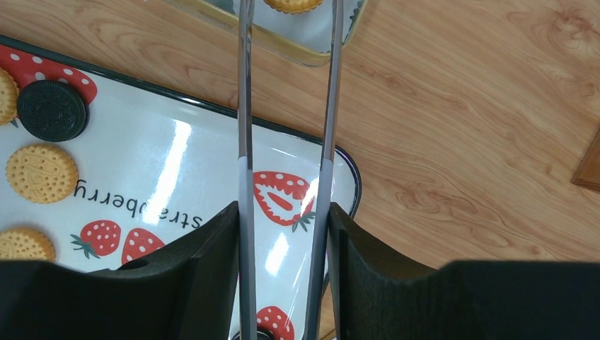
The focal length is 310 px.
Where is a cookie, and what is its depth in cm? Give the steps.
Location: (42, 176)
Opposite edges: (42, 144), (42, 202)
Apparent size = 202 − 144 = 58 px
True size ≈ 4.8 cm
Distance from the camera = focal length × true size / apparent size = 310 × 4.8 / 58 = 25.7 cm
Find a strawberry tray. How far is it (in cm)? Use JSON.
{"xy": [153, 152], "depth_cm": 25.0}
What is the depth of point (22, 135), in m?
0.239
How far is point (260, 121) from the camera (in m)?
0.240
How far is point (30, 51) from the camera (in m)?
0.216
